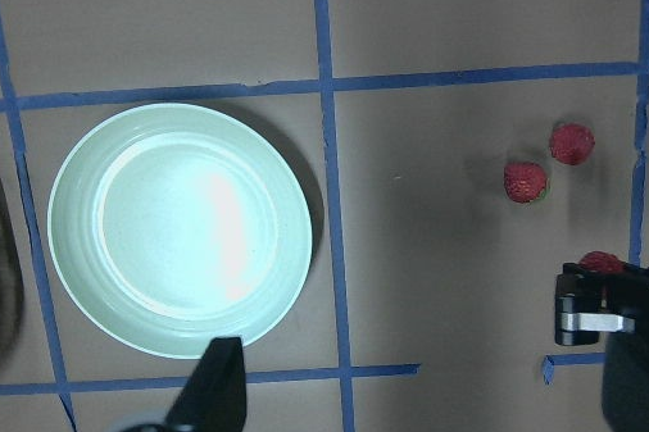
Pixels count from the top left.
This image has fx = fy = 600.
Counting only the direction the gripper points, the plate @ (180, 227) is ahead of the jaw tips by 0.31 m.
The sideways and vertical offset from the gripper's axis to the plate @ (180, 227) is 0.17 m left and 0.04 m down.
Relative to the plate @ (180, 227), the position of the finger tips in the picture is lower.
